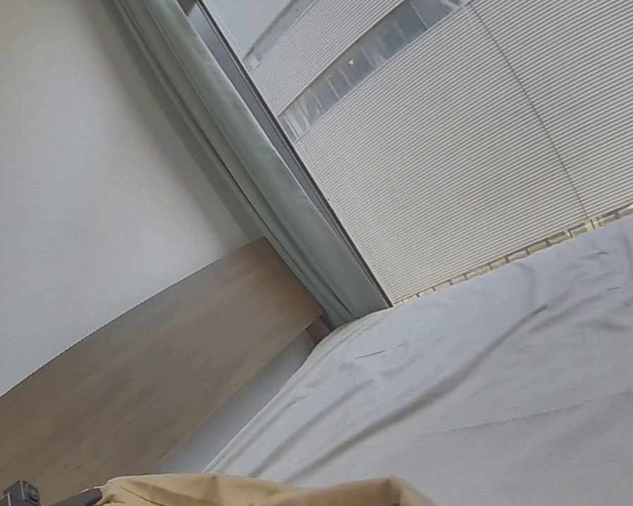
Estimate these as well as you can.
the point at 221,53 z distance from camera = 150 cm.
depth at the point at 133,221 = 128 cm.
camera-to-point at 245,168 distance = 140 cm.
